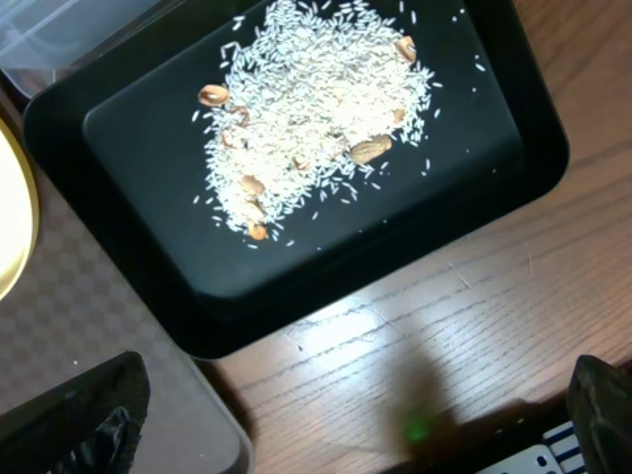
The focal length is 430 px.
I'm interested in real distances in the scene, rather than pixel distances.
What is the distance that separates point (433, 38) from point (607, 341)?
261 mm

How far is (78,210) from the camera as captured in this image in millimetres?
267

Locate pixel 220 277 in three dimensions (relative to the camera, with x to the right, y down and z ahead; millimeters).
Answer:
(-67, 29, 313)

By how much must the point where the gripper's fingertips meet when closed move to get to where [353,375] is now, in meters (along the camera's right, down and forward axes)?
(0.022, 0.075, 0.241)

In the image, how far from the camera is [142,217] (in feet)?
0.994

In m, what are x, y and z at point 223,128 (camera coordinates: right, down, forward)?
(-0.059, -0.070, 0.280)

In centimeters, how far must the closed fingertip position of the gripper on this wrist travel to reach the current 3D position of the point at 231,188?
21.8

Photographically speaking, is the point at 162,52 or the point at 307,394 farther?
the point at 307,394

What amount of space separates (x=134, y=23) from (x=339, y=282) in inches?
8.03

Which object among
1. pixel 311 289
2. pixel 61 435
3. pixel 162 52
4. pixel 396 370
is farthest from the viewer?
pixel 396 370

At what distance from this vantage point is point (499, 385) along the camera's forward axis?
1.081 ft

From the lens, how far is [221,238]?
30.4 centimetres

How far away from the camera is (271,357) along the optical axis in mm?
335

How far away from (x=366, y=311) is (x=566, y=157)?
169 mm

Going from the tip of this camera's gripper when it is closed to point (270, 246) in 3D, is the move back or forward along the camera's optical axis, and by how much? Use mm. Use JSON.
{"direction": "forward", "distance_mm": 209}

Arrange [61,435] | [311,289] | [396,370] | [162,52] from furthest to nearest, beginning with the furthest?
1. [396,370]
2. [311,289]
3. [162,52]
4. [61,435]

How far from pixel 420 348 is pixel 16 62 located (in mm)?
312

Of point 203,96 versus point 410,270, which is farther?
point 410,270

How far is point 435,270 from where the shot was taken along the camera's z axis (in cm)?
30.4

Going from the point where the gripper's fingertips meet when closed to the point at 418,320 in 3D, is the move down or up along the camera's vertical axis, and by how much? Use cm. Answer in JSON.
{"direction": "down", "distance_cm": 2.9}

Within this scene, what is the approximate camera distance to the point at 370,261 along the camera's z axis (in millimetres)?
289

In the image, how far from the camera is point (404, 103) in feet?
0.873

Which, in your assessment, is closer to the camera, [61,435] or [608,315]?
[61,435]

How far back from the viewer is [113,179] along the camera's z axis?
0.296 metres

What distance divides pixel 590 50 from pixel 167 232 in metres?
0.301

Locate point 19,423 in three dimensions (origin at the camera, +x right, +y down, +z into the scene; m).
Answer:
(-0.044, 0.028, 0.067)

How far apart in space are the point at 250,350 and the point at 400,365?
117mm
